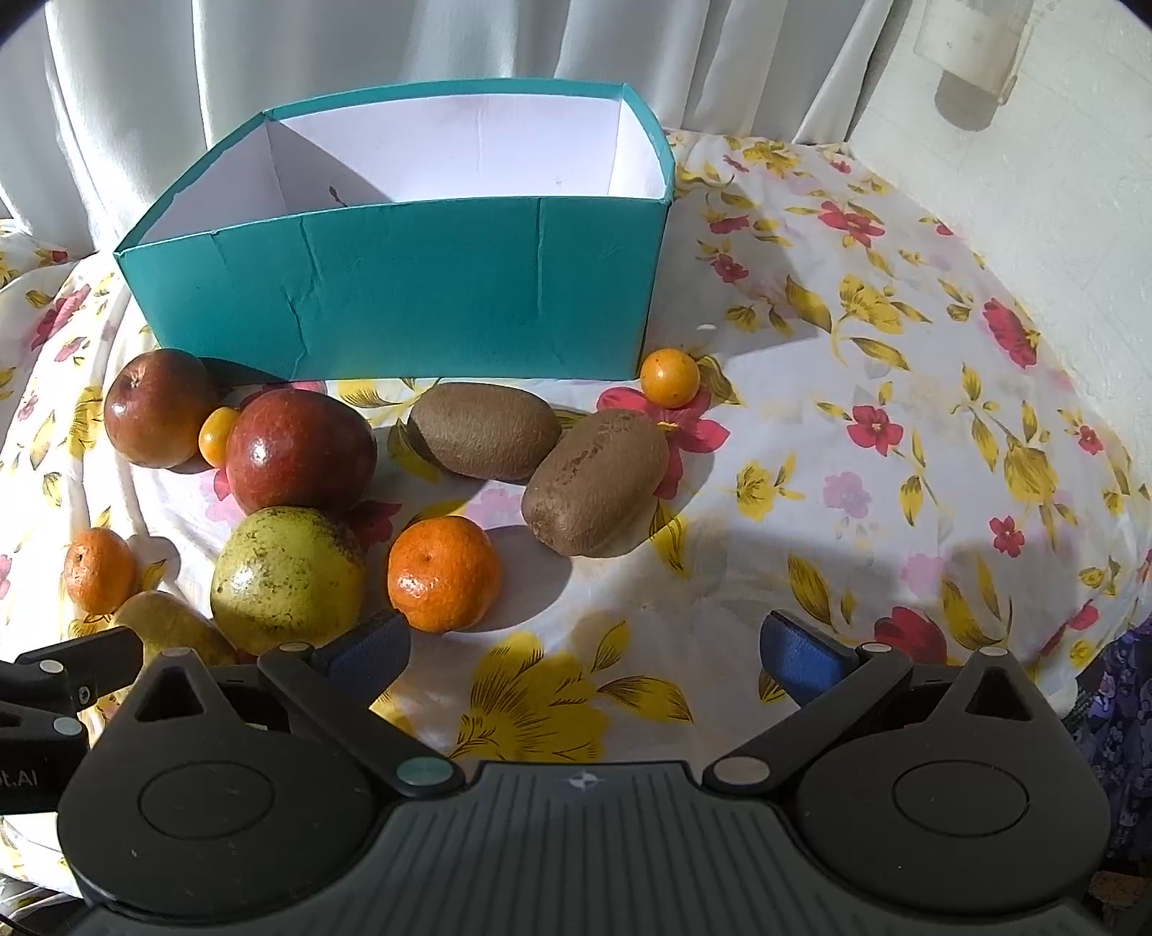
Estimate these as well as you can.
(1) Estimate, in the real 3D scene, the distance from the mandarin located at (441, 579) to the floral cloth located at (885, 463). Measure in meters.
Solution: 0.241
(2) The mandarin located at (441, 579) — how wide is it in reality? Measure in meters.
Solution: 0.043
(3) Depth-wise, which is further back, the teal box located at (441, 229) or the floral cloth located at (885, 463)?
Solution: floral cloth
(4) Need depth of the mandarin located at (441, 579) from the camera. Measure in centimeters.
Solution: 18.2
